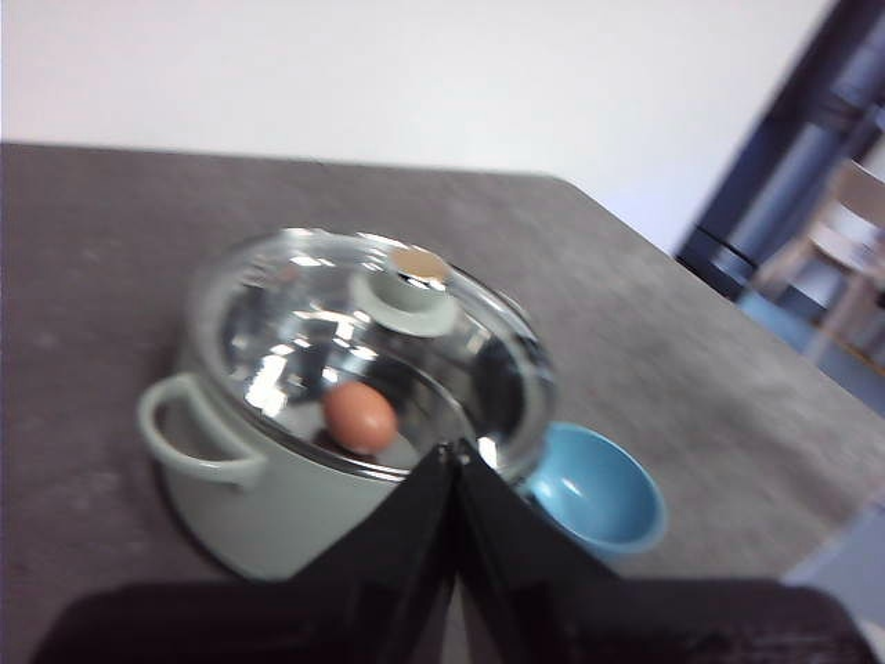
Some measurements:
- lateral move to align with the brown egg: 6.0 cm left
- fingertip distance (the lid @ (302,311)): 34.5 cm
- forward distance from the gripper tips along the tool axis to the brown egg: 25.0 cm
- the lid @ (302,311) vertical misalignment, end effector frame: 7.4 cm down
